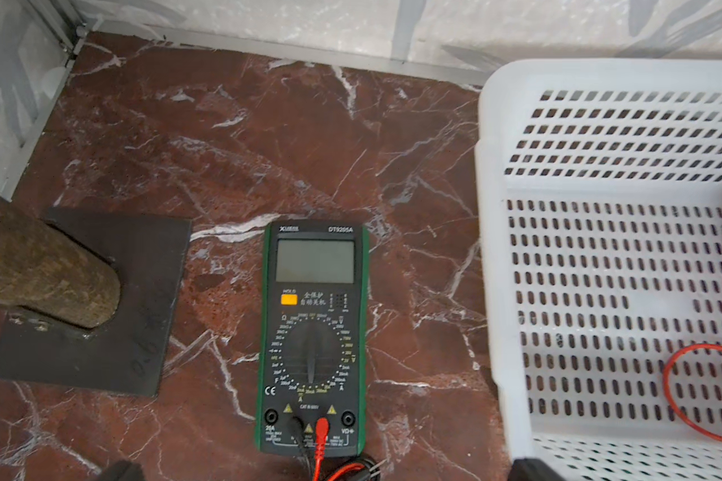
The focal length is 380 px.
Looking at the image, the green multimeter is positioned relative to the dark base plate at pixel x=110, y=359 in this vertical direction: up.
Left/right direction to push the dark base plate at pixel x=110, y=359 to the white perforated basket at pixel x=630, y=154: right.
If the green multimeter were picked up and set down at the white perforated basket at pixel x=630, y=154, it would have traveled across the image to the right.
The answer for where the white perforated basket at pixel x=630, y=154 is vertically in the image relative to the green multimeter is up.
